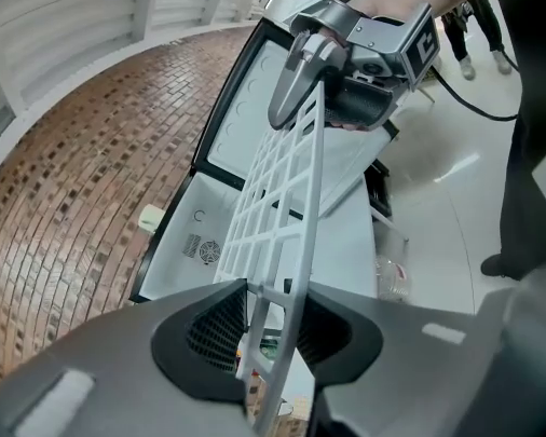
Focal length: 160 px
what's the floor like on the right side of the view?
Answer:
smooth, shiny, pale floor
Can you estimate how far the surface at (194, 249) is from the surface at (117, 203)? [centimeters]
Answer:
45.5 cm
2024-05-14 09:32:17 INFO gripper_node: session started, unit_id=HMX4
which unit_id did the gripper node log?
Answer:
The logged unit_id is HMX4.
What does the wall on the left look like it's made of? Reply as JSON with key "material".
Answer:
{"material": "brick"}
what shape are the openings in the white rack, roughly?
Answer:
roughly rectangular
